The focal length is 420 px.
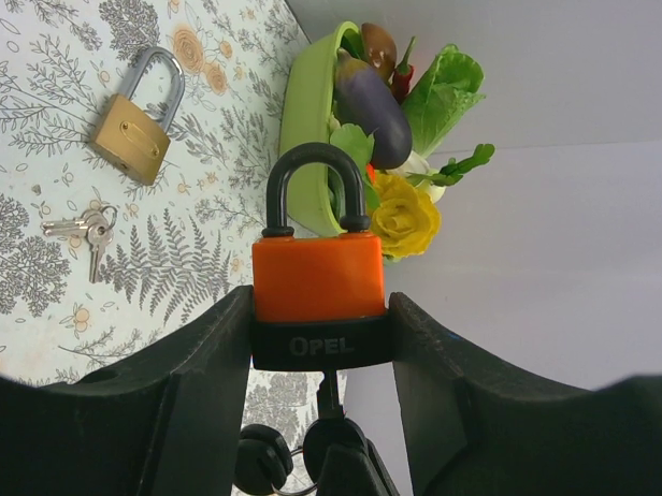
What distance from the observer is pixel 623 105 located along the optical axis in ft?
2.100

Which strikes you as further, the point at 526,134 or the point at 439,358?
the point at 526,134

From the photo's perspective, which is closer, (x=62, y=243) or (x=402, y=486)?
(x=62, y=243)

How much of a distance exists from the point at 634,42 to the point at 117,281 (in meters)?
0.656

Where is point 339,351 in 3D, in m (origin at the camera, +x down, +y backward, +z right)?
(0.032, -0.129, 0.002)

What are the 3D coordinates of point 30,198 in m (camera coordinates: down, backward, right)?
(-0.032, -0.262, -0.191)

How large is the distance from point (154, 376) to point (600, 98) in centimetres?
75.1

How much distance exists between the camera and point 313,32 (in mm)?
595

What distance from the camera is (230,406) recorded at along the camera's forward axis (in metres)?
0.114

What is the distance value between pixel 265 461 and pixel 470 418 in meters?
0.105

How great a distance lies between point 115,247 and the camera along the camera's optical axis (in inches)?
12.53

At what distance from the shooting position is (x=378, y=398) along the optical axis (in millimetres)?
735

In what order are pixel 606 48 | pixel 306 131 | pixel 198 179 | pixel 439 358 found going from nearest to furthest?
pixel 439 358
pixel 198 179
pixel 306 131
pixel 606 48

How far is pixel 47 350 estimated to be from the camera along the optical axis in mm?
273

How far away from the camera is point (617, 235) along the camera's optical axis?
0.676 meters

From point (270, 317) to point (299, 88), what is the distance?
437 mm

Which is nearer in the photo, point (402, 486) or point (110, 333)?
point (110, 333)

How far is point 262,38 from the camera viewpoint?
0.492 m

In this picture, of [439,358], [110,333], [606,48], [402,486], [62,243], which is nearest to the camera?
[439,358]

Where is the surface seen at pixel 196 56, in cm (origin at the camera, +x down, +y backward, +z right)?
(-18.0, -39.3, -12.7)

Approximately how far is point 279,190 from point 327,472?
0.091 meters

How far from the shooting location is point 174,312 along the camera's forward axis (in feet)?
1.225

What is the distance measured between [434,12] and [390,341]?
1.762ft
